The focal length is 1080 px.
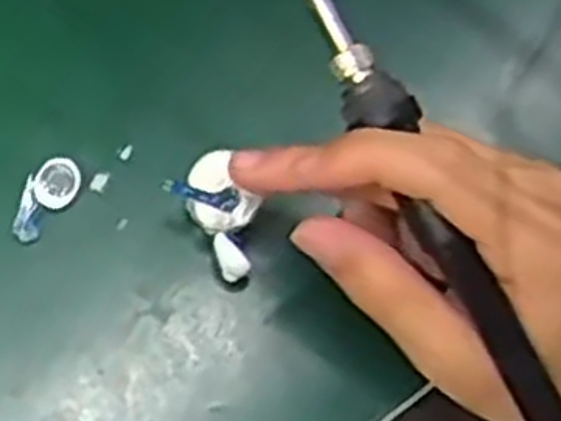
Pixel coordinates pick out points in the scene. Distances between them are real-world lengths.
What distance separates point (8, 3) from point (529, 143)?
331 mm

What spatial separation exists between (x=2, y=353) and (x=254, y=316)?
0.091 metres

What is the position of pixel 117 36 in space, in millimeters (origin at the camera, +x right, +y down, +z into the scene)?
(-65, -69, 424)

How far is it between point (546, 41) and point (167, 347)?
310 millimetres

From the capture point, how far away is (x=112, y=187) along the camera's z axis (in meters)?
0.401

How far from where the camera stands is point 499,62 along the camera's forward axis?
61.5 centimetres

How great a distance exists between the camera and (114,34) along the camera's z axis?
425 millimetres

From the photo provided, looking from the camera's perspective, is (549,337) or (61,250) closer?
(549,337)

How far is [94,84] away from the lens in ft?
1.359

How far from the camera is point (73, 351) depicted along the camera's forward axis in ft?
1.251

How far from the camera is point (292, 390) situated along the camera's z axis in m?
0.384

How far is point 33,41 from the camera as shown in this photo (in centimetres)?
41.6

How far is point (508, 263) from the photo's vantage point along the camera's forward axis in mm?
328

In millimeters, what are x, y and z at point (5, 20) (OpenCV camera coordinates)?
(-109, -75, 417)

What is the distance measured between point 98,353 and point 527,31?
1.064ft

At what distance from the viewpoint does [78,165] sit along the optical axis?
0.400 m

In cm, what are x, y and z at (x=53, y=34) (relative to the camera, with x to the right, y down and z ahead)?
(-9.0, -7.0, 41.8)

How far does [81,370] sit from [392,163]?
138 mm

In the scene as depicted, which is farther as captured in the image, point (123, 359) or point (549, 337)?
point (123, 359)
